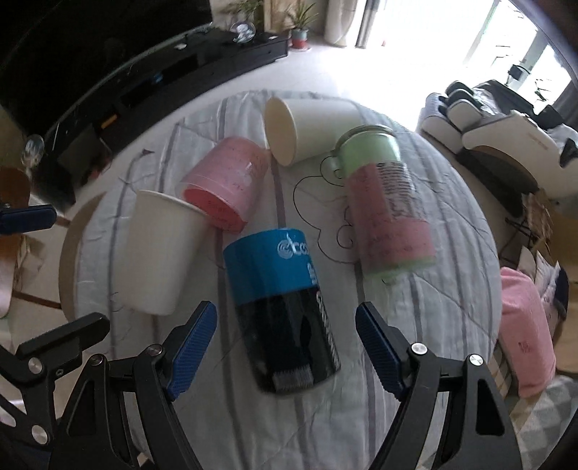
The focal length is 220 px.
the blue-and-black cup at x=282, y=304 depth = 12.9 centimeters
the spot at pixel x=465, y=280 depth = 19.4 centimeters
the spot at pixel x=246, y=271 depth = 13.9 centimeters
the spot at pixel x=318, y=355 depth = 12.5 centimeters
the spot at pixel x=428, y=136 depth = 120.5 centimeters
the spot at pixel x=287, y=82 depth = 127.3 centimeters
